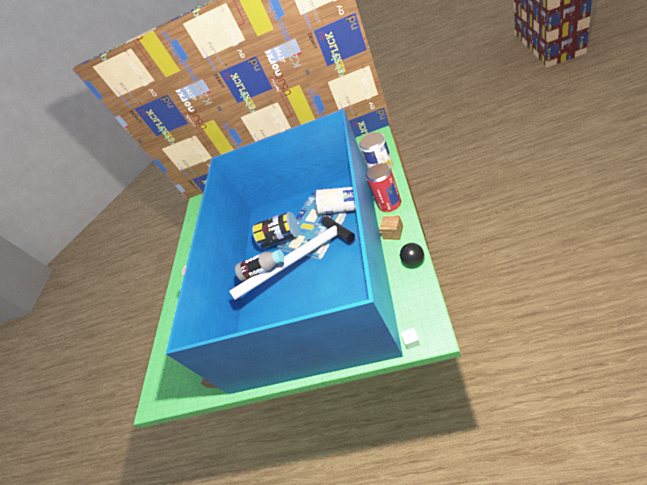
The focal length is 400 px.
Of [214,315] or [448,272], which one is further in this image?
[448,272]

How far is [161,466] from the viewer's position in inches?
63.41

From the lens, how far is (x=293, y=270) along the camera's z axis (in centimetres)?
105.7

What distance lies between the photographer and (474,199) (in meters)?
1.860

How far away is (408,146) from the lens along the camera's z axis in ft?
7.466

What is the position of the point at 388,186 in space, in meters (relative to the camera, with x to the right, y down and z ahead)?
(0.163, -0.139, 0.993)

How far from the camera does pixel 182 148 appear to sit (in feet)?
4.335

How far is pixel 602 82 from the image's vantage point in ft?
6.629

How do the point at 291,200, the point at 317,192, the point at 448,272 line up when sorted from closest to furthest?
1. the point at 317,192
2. the point at 291,200
3. the point at 448,272

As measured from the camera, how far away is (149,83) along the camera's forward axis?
115.6cm

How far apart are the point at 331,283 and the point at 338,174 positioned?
37.5 cm

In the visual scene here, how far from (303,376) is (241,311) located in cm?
27.5

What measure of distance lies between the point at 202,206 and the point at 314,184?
1.180 ft

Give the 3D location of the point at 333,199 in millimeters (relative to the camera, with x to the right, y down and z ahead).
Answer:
(27, -113, 1058)

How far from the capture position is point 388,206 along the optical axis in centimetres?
103.7

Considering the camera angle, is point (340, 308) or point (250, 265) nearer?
point (340, 308)

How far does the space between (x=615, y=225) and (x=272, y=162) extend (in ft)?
4.386

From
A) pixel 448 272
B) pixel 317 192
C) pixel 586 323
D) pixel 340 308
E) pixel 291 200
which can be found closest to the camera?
pixel 340 308

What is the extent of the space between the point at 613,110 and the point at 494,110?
1.788 ft

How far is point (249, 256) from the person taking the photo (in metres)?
1.156

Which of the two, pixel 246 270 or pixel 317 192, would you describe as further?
pixel 317 192

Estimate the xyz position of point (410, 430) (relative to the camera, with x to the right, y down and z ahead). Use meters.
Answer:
(0.296, 0.635, 1.346)

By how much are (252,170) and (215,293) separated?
401 mm
